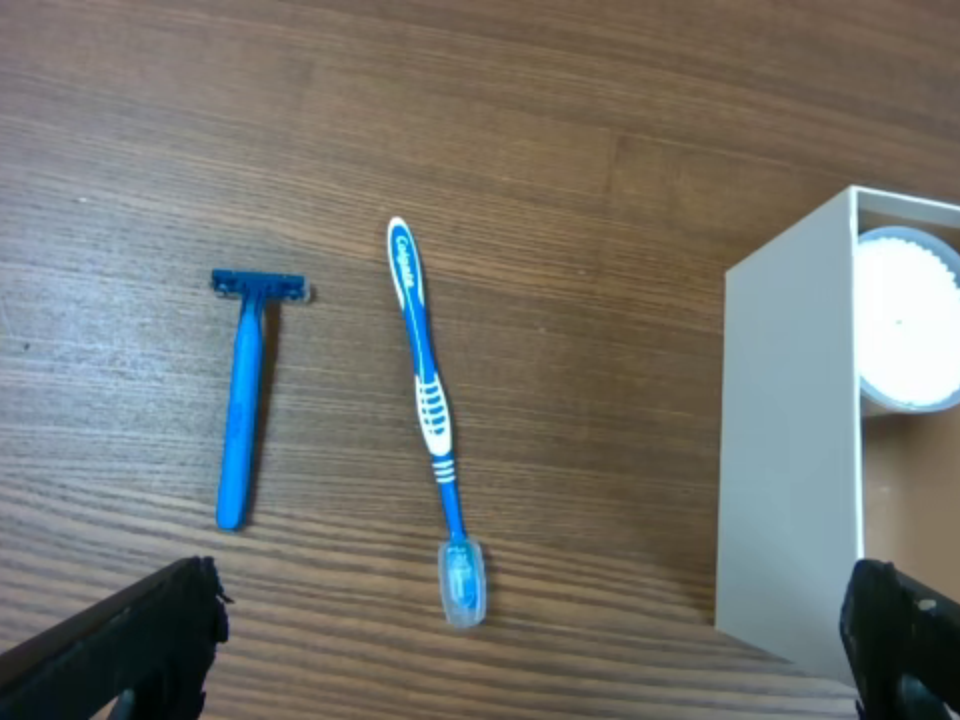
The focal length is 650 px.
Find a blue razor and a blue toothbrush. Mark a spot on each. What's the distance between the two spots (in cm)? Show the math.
Blue razor: pixel (265, 289), depth ≈ 28.9 cm
Blue toothbrush: pixel (461, 559), depth ≈ 27.6 cm
Gap across the image ≈ 14.6 cm
Depth gap = 28.9 - 27.6 = 1.3 cm
Straight-line distance = √(gap across the image² + depth gap²) = √(14.6² + 1.3²) = 14.7 cm
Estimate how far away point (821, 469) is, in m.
0.244
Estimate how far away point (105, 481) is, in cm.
27.0
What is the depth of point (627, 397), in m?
0.325
